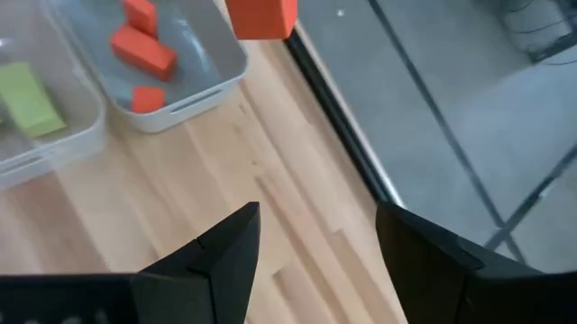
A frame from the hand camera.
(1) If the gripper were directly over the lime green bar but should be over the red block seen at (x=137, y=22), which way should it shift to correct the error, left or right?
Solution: Right.
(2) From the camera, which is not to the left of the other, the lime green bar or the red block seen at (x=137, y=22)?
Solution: The red block.
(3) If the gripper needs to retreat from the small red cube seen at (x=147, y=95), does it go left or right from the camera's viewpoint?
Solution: Right.
